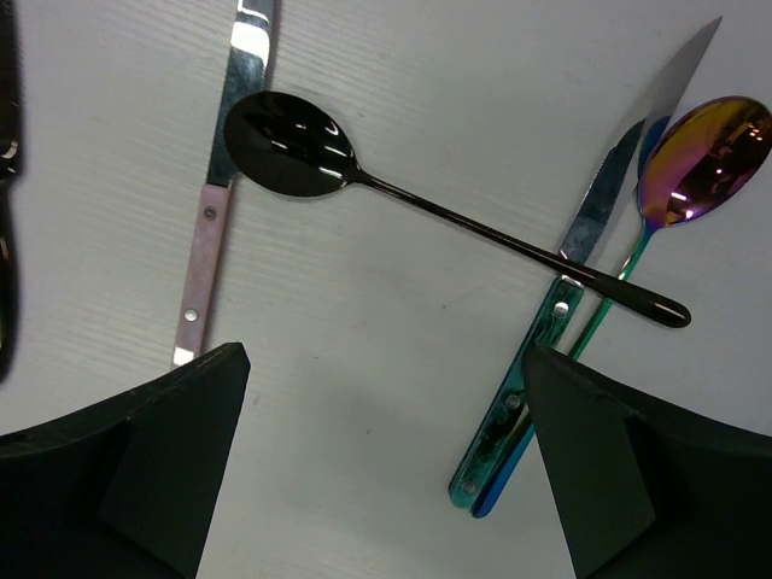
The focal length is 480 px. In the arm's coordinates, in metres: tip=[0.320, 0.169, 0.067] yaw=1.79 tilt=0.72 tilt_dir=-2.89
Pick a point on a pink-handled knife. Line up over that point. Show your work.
Pink-handled knife: at (250, 39)
Spot straight below the gripper: (387, 315)
Gap right in the picture ~ -0.057 m
Gap up in the picture ~ 0.117 m
Picture right, in the arm's axes = (cos(yaw), sin(yaw)) = (cos(1.79), sin(1.79)) = (-0.217, 0.976)
Picture up, in the arm's axes = (-sin(yaw), cos(yaw)) = (-0.976, -0.217)
Move = gap right * picture right + gap up * picture up = -0.057 * (-0.217, 0.976) + 0.117 * (-0.976, -0.217) = (-0.102, -0.081) m
Target = tip + move = (0.320, 0.169) + (-0.102, -0.081) = (0.218, 0.088) m
Length of the move = sqrt((-0.102)**2 + (-0.081)**2) = 0.130 m
Lined up already (within 0.02 m)? 0.130 >= 0.02, so no
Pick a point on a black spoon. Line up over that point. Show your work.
Black spoon: at (285, 144)
Spot straight below the gripper: (387, 315)
Gap right in the picture ~ -0.040 m
Gap up in the picture ~ 0.072 m
Picture right, in the arm's axes = (cos(yaw), sin(yaw)) = (cos(1.79), sin(1.79)) = (-0.217, 0.976)
Picture up, in the arm's axes = (-sin(yaw), cos(yaw)) = (-0.976, -0.217)
Move = gap right * picture right + gap up * picture up = -0.040 * (-0.217, 0.976) + 0.072 * (-0.976, -0.217) = (-0.062, -0.055) m
Target = tip + move = (0.320, 0.169) + (-0.062, -0.055) = (0.258, 0.114) m
Length of the move = sqrt((-0.062)**2 + (-0.055)**2) = 0.083 m
Lined up already (within 0.02 m)? 0.083 >= 0.02, so no
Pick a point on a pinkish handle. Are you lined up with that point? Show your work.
Pinkish handle: at (215, 198)
Spot straight below the gripper: (387, 315)
Gap right in the picture ~ -0.074 m
Gap up in the picture ~ 0.052 m
Picture right, in the arm's axes = (cos(yaw), sin(yaw)) = (cos(1.79), sin(1.79)) = (-0.217, 0.976)
Picture up, in the arm's axes = (-sin(yaw), cos(yaw)) = (-0.976, -0.217)
Move = gap right * picture right + gap up * picture up = -0.074 * (-0.217, 0.976) + 0.052 * (-0.976, -0.217) = (-0.035, -0.084) m
Target = tip + move = (0.320, 0.169) + (-0.035, -0.084) = (0.285, 0.085) m
Length of the move = sqrt((-0.035)**2 + (-0.084)**2) = 0.091 m
Lined up (within 0.02 m)? 0.091 >= 0.02, so no
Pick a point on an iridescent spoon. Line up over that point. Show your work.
Iridescent spoon: at (714, 150)
Spot straight below the gripper: (387, 315)
Gap right in the picture ~ 0.123 m
Gap up in the picture ~ 0.067 m
Picture right, in the arm's axes = (cos(yaw), sin(yaw)) = (cos(1.79), sin(1.79)) = (-0.217, 0.976)
Picture up, in the arm's axes = (-sin(yaw), cos(yaw)) = (-0.976, -0.217)
Move = gap right * picture right + gap up * picture up = 0.123 * (-0.217, 0.976) + 0.067 * (-0.976, -0.217) = (-0.092, 0.106) m
Target = tip + move = (0.320, 0.169) + (-0.092, 0.106) = (0.228, 0.275) m
Length of the move = sqrt((-0.092)**2 + 0.106**2) = 0.140 m
Lined up already (within 0.02 m)? 0.140 >= 0.02, so no
